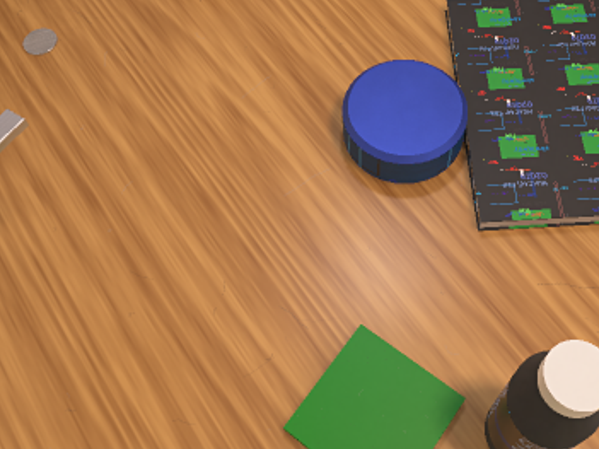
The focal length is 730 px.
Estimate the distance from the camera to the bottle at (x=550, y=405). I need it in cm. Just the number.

31.3

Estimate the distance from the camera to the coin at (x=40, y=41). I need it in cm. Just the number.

57.5

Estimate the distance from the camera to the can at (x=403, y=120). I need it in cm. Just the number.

47.9

